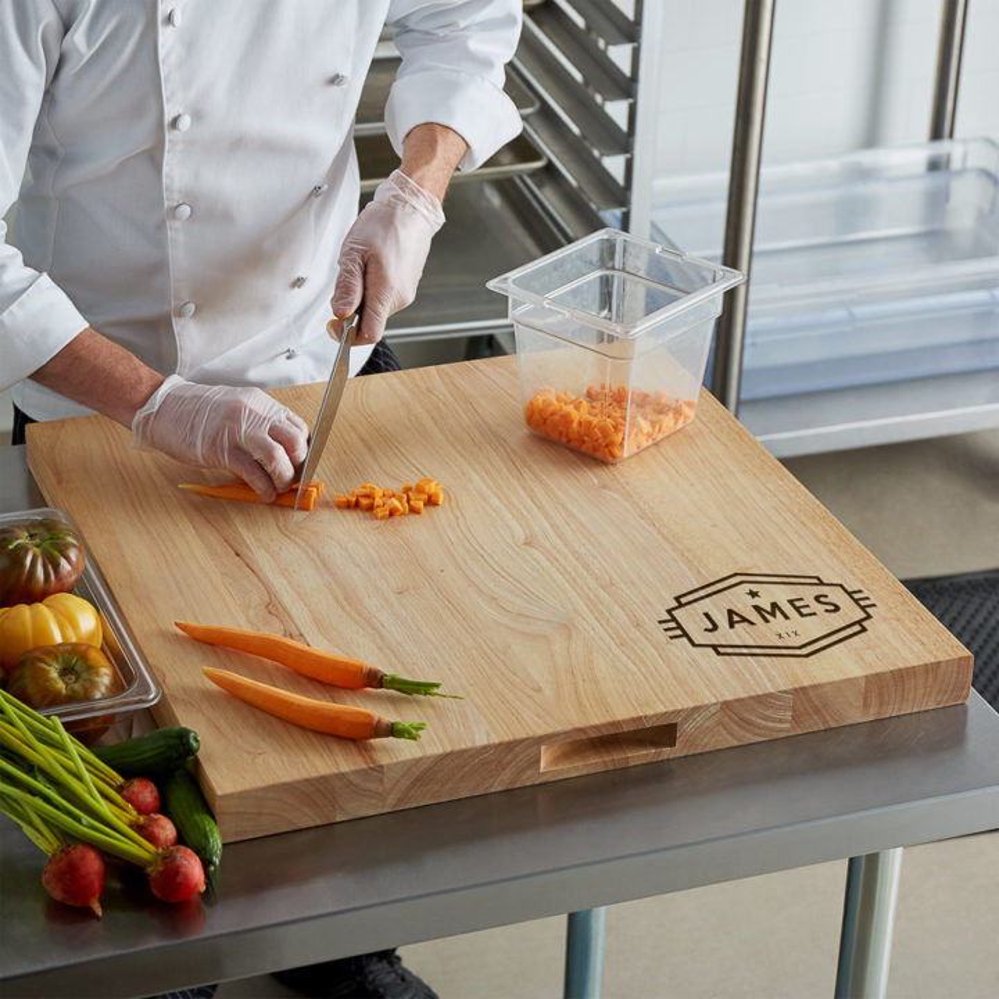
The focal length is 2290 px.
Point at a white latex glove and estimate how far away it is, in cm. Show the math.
Position in the image: (225, 432)
Edge pixels: (142, 408), (304, 455)
Span in the image = sqrt((304 - 142)**2 + (455 - 408)**2) = 169 px
Real span ~ 14.0 cm
Distance = focal length * real span / span in the image = 2290 * 14.0 / 169 = 189.7 cm
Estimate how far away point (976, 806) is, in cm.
168.2
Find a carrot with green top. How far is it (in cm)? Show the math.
Position in the image: (307, 658)
Edge pixels: (174, 622), (451, 697)
Span in the image = sqrt((451 - 174)**2 + (697 - 622)**2) = 287 px
Real span ~ 21.2 cm
Distance = focal length * real span / span in the image = 2290 * 21.2 / 287 = 169.2 cm
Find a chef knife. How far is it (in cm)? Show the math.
Position in the image: (329, 397)
Edge pixels: (296, 509), (353, 312)
Span in the image = sqrt((353 - 296)**2 + (509 - 312)**2) = 205 px
Real span ~ 17.1 cm
Distance = focal length * real span / span in the image = 2290 * 17.1 / 205 = 191.0 cm
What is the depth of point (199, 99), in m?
2.015
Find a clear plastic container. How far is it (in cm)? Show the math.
Position in the image: (612, 340)
Edge pixels: (562, 443), (659, 246)
Span in the image = sqrt((659 - 562)**2 + (443 - 246)**2) = 220 px
Real span ~ 19.1 cm
Distance = focal length * real span / span in the image = 2290 * 19.1 / 220 = 198.8 cm
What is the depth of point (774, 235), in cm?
348.5
